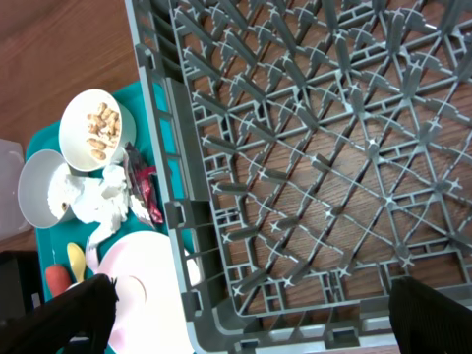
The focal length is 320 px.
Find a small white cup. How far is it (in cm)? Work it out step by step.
Position in the image: (45, 161)
Opposite edges: (37, 153), (49, 226)
Size in pixels = √((49 - 37)² + (226 - 153)²) = 74 px
Actual size ≈ 11.8 cm
Depth = focal length × actual size / size in pixels = 320 × 11.8 / 74 = 51.0 cm
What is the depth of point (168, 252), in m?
0.438
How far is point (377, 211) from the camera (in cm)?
34.8
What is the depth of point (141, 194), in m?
0.424
